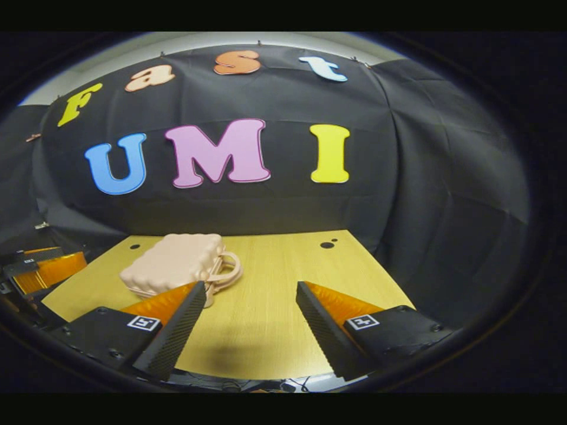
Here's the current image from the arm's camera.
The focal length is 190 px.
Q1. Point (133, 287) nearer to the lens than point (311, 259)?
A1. Yes.

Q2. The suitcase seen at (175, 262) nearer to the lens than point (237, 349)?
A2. No.

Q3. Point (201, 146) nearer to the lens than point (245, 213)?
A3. Yes.

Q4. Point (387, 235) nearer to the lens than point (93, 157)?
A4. No.

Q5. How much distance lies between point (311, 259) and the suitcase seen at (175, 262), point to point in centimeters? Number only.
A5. 45.2

